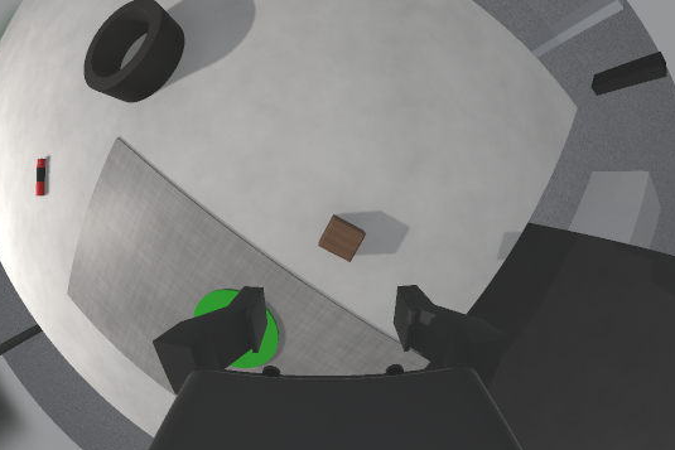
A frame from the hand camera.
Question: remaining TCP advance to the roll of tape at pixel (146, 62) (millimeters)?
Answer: 82 millimeters

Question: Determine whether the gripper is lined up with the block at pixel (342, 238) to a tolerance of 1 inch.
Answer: Yes

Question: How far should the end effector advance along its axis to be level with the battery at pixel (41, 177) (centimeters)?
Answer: 10.4 centimeters

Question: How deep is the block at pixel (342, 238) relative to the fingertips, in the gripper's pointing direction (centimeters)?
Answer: 7.9 centimeters

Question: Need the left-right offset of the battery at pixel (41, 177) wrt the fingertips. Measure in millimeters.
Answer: Left 380 millimeters

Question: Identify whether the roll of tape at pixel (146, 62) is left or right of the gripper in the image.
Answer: Left

